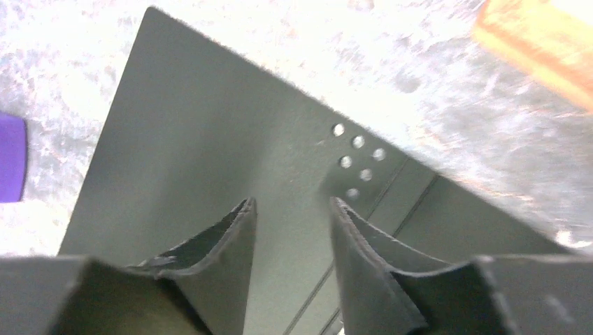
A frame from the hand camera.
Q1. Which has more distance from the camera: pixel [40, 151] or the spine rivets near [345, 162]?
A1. pixel [40, 151]

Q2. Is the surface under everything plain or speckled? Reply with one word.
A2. Speckled

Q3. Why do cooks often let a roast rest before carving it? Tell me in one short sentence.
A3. Resting helps the meat keep more of its juices when it is cut.

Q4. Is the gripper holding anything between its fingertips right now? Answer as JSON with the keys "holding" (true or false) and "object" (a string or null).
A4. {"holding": false, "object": null}

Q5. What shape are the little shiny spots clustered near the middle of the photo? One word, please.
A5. Round

